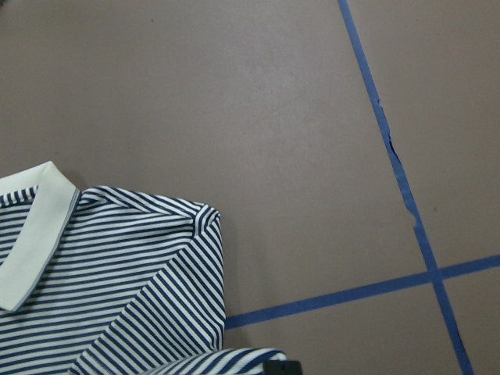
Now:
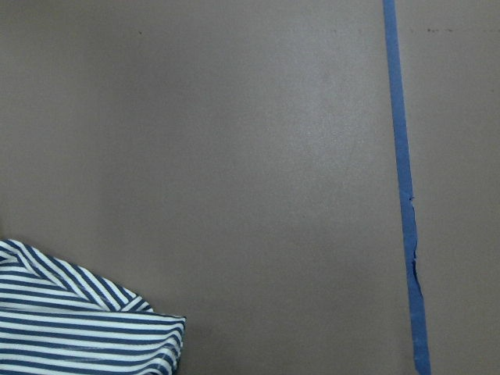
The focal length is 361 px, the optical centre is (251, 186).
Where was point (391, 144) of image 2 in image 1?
[357, 67]
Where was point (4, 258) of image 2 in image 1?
[95, 201]
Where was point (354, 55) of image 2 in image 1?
[316, 11]
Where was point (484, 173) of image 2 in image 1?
[423, 75]
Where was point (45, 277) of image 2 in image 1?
[133, 206]
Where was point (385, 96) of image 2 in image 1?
[345, 36]
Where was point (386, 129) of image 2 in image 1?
[351, 58]
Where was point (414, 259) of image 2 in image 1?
[390, 140]
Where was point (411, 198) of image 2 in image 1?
[378, 101]
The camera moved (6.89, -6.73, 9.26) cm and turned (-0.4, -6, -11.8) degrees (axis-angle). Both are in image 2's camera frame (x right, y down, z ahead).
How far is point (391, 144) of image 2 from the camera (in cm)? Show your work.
Match in image 1: (357, 67)
Lens distortion: small
Without the rotation = (357, 67) rotated by (0.4, 6, 11.8) degrees = (423, 89)
Shift in y = 89 - 144 = -55 px
Pixels from centre = 89 - 186 = -97 px
Depth = (focal length * move down - pixels from centre * move ahead) / shift = (361 * (-6.73) - (-97) * 9.26) / (-55) = (-2429.53 - (-898.22)) / (-55) = -1531.31 / (-55) = 27.8 cm
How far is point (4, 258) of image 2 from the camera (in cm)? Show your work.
Match in image 1: (95, 201)
Lens distortion: small
Without the rotation = (95, 201) rotated by (0.4, 6, 11.8) degrees = (138, 171)
Shift in x = 138 - 4 = 134 px
Pixels from centre = 138 - 251 = -113 px
Depth = (focal length * move right - pixels from centre * move ahead) / shift = (361 * 6.89 - (-113) * 9.26) / 134 = (2487.29 - (-1046.38)) / 134 = 3533.67 / 134 = 26.4 cm
